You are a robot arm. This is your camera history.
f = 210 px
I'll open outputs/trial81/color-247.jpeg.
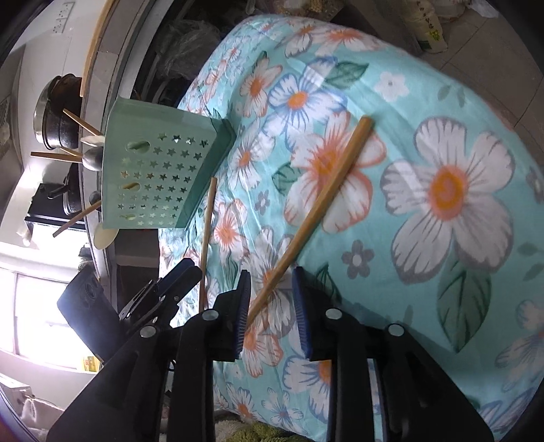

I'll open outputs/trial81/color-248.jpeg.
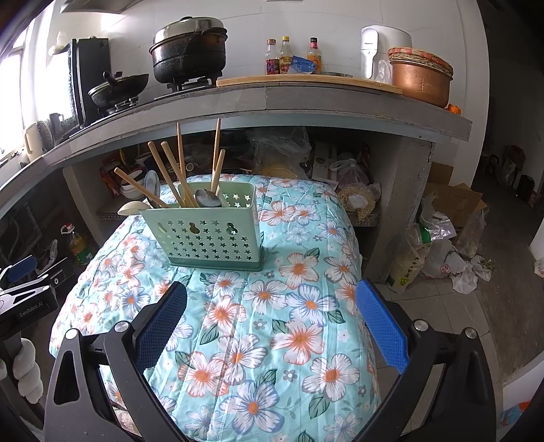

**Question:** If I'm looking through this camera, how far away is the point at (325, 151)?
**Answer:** Approximately 0.849 meters

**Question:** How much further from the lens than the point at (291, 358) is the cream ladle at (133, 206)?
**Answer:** Approximately 0.041 meters

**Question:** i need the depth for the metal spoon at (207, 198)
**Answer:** Approximately 0.267 meters

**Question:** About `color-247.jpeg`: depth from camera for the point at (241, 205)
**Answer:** Approximately 0.183 meters

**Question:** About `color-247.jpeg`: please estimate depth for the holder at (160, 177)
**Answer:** Approximately 0.222 meters

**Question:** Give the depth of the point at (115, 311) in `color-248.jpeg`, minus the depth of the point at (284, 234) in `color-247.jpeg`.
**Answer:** 0.134 meters

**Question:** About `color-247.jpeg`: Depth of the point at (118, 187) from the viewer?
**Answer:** Approximately 0.200 meters

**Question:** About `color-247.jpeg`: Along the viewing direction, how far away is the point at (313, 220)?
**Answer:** Approximately 0.116 meters

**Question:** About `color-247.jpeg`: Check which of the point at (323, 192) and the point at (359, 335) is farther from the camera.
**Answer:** The point at (323, 192)

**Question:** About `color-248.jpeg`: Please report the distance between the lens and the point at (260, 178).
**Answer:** Approximately 0.561 meters

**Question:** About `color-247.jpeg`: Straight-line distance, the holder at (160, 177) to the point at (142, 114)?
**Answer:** Approximately 0.084 meters

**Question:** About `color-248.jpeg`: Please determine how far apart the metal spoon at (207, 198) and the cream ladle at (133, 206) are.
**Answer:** Approximately 0.127 meters

